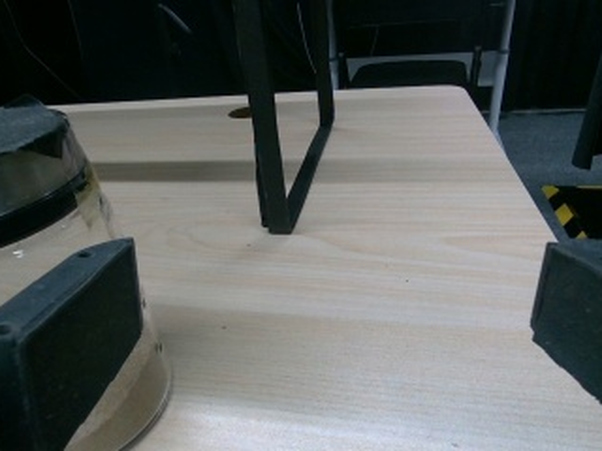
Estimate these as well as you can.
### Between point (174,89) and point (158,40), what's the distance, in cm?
approx 19.5 cm

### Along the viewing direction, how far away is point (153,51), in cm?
I'd estimate 164.9 cm.

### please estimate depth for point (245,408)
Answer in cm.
Depth: 14.8 cm.

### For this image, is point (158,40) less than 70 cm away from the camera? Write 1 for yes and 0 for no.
0

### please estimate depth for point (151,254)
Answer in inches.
Looks like 9.5 in.

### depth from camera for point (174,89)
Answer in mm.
Estimated at 1727 mm.

